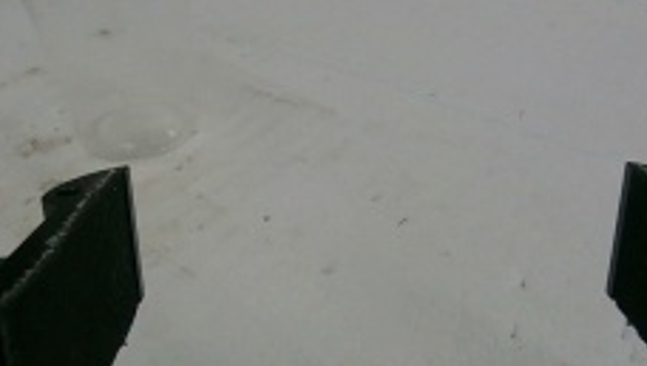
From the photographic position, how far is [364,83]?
0.913 feet

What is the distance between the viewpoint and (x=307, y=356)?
6.24 inches

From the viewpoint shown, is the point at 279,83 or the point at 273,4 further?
the point at 273,4

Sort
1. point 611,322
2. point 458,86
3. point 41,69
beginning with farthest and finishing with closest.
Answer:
point 41,69, point 458,86, point 611,322

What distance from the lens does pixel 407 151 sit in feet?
0.77

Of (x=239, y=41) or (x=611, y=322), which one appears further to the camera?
(x=239, y=41)

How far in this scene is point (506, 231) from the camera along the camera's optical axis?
0.20m

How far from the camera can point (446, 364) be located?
0.16 metres

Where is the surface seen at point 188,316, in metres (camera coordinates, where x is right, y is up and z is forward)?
(-0.037, -0.037, 0.170)

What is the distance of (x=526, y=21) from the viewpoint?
0.33 metres

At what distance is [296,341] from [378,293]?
28mm

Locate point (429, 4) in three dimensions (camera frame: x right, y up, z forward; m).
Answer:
(0.061, 0.104, 0.357)

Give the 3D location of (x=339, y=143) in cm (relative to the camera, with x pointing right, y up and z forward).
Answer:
(0.6, 1.5, 23.9)

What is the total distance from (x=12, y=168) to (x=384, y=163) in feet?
0.46

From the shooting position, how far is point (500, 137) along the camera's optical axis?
0.783 feet

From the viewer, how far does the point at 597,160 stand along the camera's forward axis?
0.739ft

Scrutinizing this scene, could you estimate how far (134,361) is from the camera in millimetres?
158

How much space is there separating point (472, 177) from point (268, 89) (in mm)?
105

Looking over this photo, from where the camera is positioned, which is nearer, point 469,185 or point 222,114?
point 469,185

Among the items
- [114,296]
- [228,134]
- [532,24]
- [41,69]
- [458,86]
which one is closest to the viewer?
[114,296]

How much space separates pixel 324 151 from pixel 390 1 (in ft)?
0.55

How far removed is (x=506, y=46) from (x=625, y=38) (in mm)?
61

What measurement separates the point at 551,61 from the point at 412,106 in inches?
3.18
